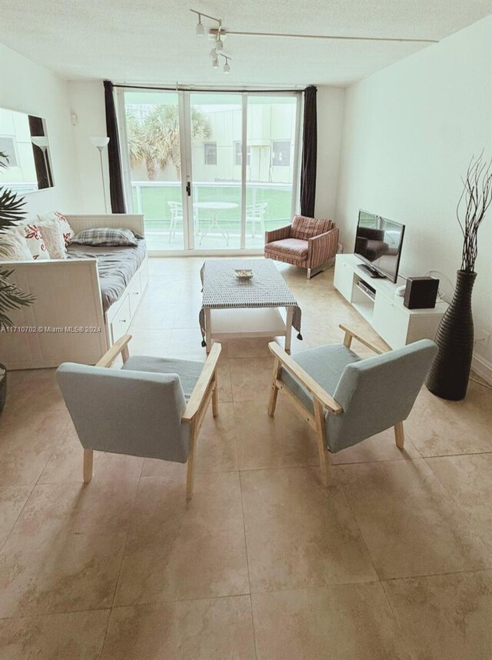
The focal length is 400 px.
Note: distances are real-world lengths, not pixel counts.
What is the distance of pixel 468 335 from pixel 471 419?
0.53 m

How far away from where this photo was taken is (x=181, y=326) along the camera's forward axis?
379cm

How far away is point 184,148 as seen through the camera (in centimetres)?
579

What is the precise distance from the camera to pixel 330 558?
1627 mm

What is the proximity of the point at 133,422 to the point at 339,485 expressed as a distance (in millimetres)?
1057

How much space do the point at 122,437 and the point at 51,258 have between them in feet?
8.48

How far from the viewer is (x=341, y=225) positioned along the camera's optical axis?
6.11m

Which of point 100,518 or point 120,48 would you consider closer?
point 100,518

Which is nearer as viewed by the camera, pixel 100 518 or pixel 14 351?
pixel 100 518

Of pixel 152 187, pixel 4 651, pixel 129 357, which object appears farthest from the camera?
pixel 152 187

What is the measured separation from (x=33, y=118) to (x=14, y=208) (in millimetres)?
2724

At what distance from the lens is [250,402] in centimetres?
264

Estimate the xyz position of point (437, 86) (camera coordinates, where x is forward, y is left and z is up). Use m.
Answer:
(3.35, -1.60, 2.04)

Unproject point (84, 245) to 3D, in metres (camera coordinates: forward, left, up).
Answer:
(4.43, 1.78, 0.94)

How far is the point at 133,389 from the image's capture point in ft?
5.02

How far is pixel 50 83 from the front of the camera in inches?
183

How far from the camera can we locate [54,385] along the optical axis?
282cm

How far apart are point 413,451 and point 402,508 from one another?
17.5 inches

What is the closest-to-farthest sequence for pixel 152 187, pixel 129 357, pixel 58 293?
pixel 129 357 < pixel 58 293 < pixel 152 187

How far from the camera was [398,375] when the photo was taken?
68.1 inches

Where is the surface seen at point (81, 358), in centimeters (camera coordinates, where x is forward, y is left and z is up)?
(304, 125, -22)

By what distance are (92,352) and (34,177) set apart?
7.42 ft

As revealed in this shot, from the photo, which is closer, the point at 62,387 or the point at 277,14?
the point at 62,387
